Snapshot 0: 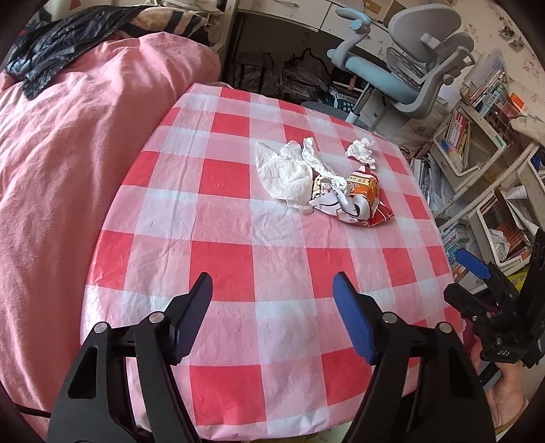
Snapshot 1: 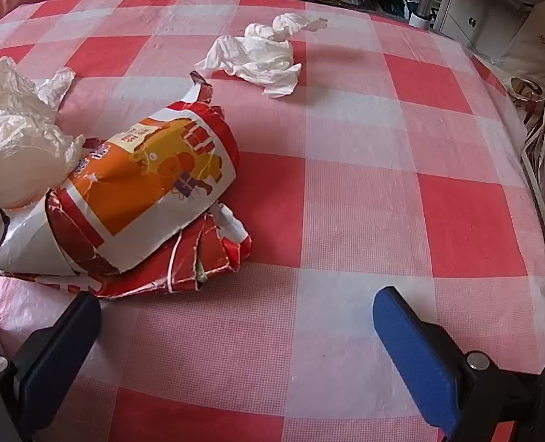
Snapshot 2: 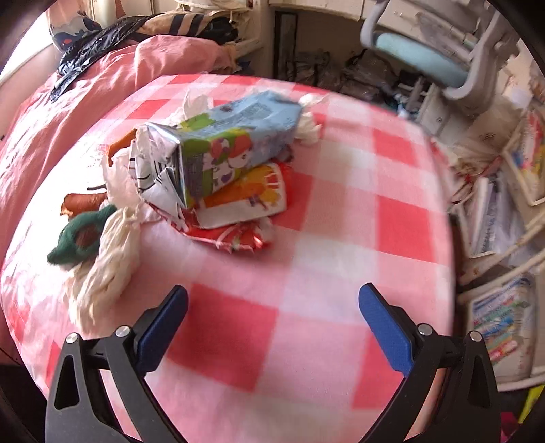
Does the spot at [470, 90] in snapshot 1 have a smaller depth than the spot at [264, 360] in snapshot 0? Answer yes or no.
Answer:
no
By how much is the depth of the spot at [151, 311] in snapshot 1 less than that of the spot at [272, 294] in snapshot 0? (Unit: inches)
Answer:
2.7 inches
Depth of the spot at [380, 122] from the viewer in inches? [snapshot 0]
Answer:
about 36.5 inches
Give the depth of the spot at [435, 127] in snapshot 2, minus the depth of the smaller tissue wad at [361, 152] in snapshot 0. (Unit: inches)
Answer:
12.6 inches
